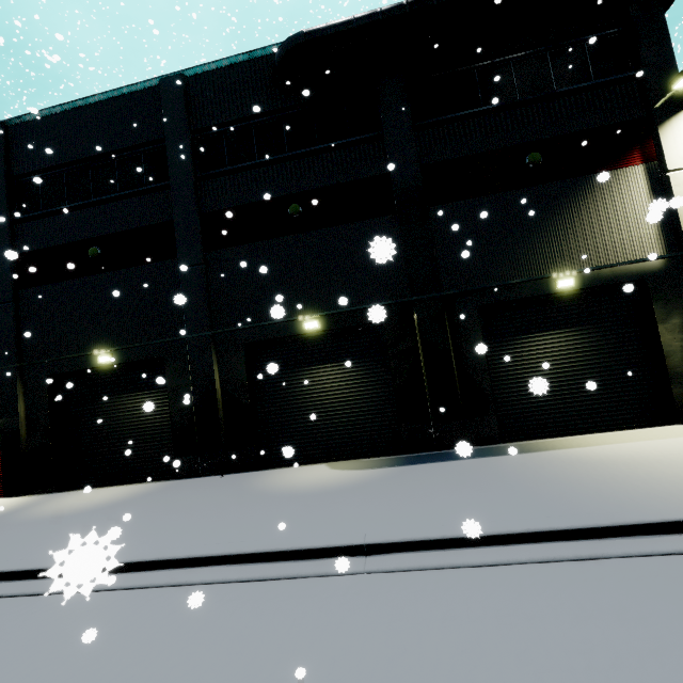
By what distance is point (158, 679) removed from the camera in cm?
387

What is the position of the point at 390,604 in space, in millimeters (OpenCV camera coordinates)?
(643, 3481, 4520)

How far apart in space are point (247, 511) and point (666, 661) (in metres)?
7.08

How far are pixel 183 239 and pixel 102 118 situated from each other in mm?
6380

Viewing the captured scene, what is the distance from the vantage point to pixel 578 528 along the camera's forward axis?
524 centimetres

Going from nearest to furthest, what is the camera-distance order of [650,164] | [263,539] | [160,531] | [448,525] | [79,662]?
[79,662]
[448,525]
[263,539]
[160,531]
[650,164]

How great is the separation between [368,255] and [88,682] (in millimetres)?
10988

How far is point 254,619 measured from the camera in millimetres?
4617

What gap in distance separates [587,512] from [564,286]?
7.26 metres

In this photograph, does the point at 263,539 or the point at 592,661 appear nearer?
the point at 592,661

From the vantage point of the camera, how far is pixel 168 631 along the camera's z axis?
15.2 feet

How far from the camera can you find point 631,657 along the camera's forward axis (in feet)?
10.9

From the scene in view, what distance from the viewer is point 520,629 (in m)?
3.83

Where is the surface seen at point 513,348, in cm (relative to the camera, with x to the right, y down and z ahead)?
(558, 22, 1106)

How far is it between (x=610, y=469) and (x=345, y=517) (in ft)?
19.0

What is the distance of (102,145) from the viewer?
13430 mm

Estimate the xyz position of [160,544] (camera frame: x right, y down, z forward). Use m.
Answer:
(-3.58, 4.03, 6.76)

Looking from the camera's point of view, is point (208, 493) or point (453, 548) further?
point (208, 493)

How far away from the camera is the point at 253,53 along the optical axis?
41.2 feet

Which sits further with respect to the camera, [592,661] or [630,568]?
[630,568]

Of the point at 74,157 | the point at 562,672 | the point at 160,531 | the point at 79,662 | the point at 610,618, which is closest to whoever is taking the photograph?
the point at 562,672

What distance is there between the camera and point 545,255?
10.8 metres

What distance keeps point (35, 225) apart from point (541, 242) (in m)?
18.8
